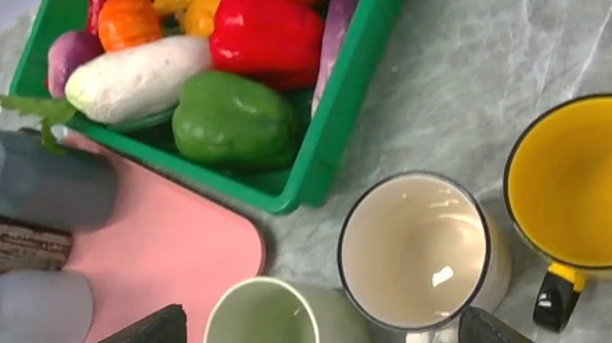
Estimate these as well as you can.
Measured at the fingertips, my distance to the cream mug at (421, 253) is twenty-four centimetres.
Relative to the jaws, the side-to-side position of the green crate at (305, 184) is two centimetres to the left.
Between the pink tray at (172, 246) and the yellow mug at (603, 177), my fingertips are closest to the yellow mug.
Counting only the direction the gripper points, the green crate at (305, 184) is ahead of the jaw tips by nineteen centimetres.
